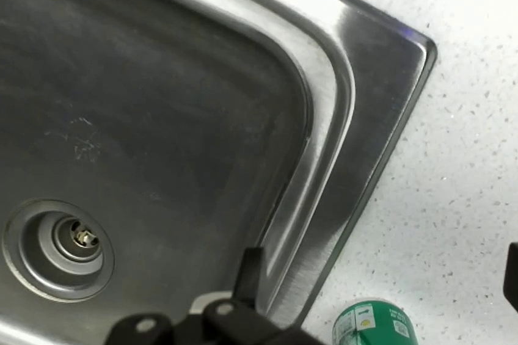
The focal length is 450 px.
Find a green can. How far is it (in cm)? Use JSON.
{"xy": [375, 337], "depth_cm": 28.8}
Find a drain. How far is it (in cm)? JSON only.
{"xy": [57, 250], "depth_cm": 46.0}
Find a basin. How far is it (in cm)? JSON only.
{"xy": [149, 132], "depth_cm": 40.0}
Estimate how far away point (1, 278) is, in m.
0.467
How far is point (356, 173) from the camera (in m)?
0.273
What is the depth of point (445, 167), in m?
0.289
